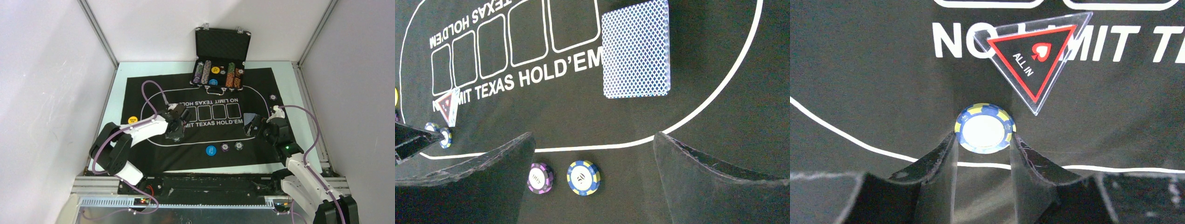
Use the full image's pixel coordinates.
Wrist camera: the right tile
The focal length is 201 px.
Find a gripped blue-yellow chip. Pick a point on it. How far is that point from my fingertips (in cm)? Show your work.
Where the fingertips would meet: pixel (985, 136), depth: about 14.9 cm
Gripped blue-yellow chip: pixel (986, 128), depth: about 13.4 cm
Forward = object depth - fingertip depth = 13.4 - 14.9 = -1.5 cm
Right of the fingertips: about 0.0 cm
Down from the fingertips: about -0.7 cm
Distance = sqrt(forward^2 + right^2 + down^2) = sqrt((-1.5)^2 + 0.0^2 + (-0.7)^2) = 1.7 cm
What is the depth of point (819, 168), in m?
0.188
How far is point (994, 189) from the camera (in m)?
0.191
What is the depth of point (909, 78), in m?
0.145
